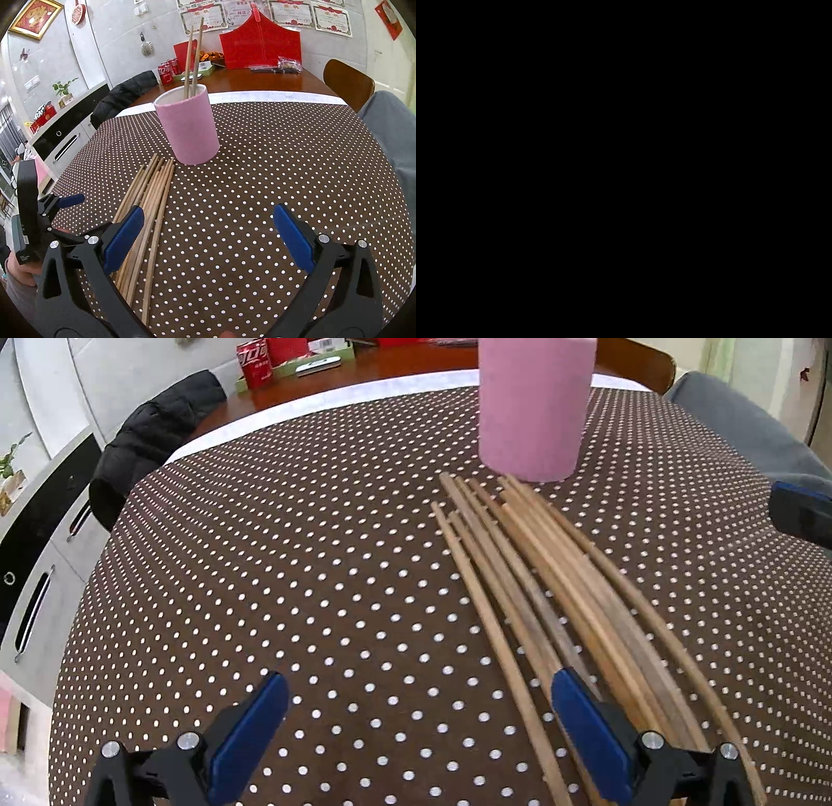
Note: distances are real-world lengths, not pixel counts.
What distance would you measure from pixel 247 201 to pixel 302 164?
0.339 feet

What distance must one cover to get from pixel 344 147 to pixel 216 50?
0.94 meters

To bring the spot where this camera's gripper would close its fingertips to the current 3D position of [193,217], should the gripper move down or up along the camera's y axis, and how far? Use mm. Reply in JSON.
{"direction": "down", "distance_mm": 36}

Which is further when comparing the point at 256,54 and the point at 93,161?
the point at 256,54

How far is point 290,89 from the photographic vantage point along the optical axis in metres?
0.42

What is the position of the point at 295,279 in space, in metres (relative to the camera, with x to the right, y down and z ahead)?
(0.085, 0.118, 0.109)

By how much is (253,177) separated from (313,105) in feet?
0.92

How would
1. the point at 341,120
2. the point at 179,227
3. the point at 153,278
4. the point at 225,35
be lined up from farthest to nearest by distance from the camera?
the point at 225,35, the point at 341,120, the point at 179,227, the point at 153,278

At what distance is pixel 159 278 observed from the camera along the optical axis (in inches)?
5.48

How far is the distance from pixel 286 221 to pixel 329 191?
134 mm

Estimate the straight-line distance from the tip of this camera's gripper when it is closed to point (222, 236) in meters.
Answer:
0.06

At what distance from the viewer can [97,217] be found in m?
0.22

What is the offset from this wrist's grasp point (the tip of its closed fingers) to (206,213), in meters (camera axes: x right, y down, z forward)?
(-0.005, 0.030, 0.065)

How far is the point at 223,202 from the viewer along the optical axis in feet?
0.66

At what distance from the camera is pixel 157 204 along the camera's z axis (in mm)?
216

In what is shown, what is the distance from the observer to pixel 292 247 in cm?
7.5

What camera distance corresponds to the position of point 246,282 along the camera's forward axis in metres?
0.12

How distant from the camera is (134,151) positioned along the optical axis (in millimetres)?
336

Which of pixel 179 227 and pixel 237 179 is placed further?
pixel 237 179

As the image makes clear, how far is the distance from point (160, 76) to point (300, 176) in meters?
0.78

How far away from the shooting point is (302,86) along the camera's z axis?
0.43 metres

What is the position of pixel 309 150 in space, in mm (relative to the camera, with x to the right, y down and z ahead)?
(164, -16, 225)

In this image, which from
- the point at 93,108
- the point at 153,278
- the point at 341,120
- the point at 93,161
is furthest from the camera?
the point at 93,108

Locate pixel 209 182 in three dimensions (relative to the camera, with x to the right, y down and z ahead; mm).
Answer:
(2, 31, 231)

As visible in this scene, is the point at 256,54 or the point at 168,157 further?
the point at 256,54

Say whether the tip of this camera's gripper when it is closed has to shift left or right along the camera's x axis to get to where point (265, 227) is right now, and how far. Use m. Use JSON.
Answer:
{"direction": "right", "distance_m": 0.062}

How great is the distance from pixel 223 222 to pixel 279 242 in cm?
7.1
